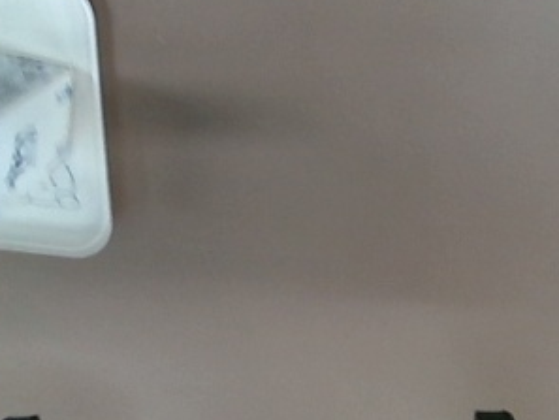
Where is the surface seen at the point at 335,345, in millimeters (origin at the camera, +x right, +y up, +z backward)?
(45, -107, -588)

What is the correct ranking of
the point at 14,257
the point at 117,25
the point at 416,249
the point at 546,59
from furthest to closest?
the point at 14,257, the point at 416,249, the point at 117,25, the point at 546,59

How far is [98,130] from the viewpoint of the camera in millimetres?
533

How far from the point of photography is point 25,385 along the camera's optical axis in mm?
674

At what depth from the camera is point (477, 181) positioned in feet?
1.644

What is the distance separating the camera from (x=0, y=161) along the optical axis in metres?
0.449

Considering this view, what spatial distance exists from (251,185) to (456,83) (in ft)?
0.539

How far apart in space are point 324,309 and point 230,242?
0.298ft

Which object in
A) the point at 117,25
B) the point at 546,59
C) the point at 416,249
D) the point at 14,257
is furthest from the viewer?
the point at 14,257

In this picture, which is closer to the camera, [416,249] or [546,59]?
[546,59]

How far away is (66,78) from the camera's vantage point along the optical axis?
509 mm

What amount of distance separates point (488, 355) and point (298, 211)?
0.186m

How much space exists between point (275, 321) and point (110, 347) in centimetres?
15.2

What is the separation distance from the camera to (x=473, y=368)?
0.572 m

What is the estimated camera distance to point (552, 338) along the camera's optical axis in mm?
546

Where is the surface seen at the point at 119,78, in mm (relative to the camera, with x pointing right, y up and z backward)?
(-113, 94, -517)

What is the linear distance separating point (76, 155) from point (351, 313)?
24.1cm

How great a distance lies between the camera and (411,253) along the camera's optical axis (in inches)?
21.11

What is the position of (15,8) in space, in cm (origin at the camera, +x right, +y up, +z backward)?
(-18.2, 14.0, -50.2)

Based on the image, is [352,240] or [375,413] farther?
[375,413]

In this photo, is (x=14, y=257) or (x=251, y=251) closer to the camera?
(x=251, y=251)

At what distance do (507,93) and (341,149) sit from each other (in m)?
0.118

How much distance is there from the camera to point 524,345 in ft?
1.818
